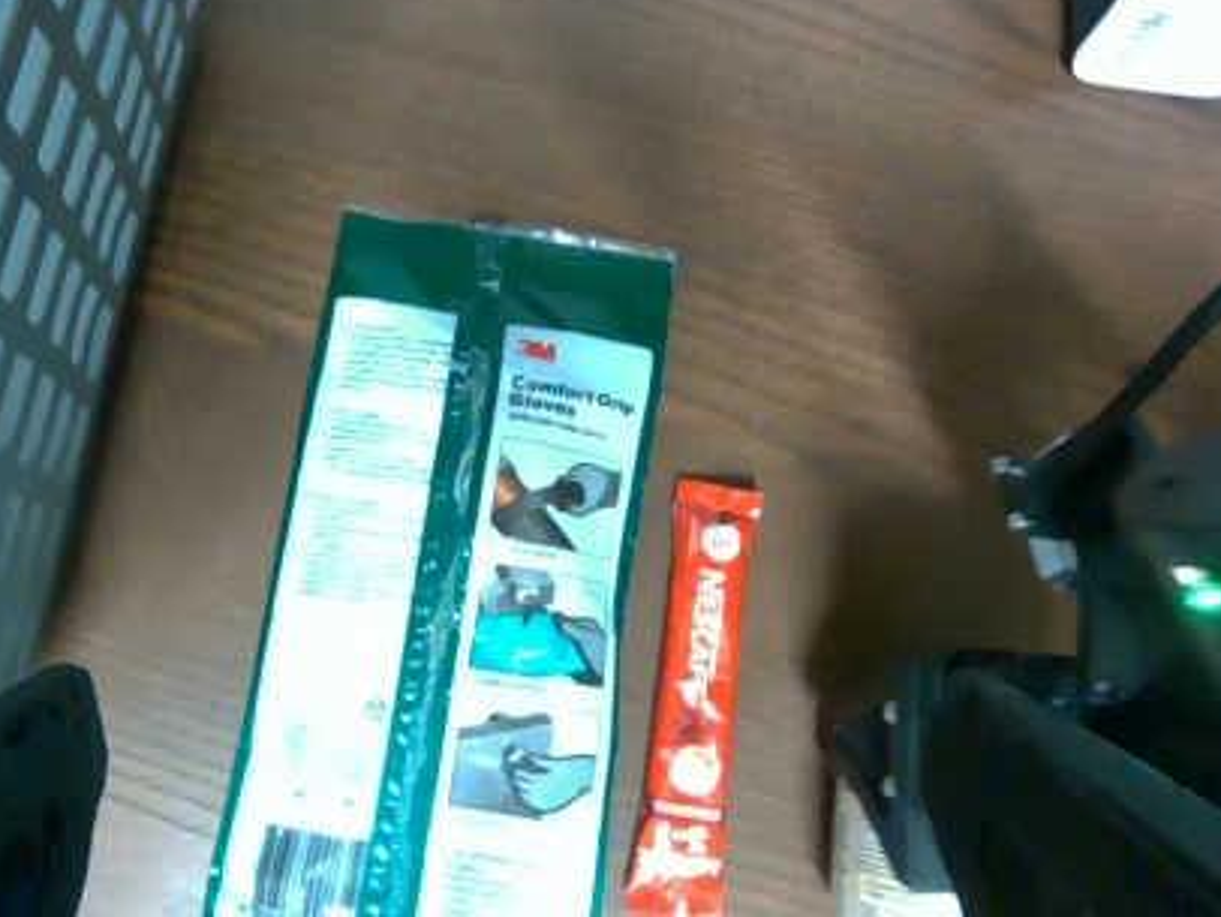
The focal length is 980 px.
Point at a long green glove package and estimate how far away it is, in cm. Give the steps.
Location: (422, 771)
Edges: (278, 561), (622, 601)
Span in pixels = sqrt((622 - 278)^2 + (601 - 561)^2) = 346 px
True span ≈ 13.0 cm
Depth = focal length * true span / span in pixels = 980 * 13.0 / 346 = 36.8 cm
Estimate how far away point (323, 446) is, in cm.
37.4
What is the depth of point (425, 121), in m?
0.421
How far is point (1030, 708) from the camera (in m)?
0.081
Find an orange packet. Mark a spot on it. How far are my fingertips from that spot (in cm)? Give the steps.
Where the fingertips would meet: at (496, 722), depth ≈ 9.5 cm
Orange packet: at (729, 512), depth ≈ 37.9 cm
Forward = object depth - fingertip depth = 37.9 - 9.5 = 28.4 cm
Right of the fingertips ≈ 8.8 cm
Down from the fingertips ≈ 1.9 cm
Total distance = sqrt(forward^2 + right^2 + down^2) = sqrt(28.4^2 + 8.8^2 + 1.9^2) = 29.8 cm
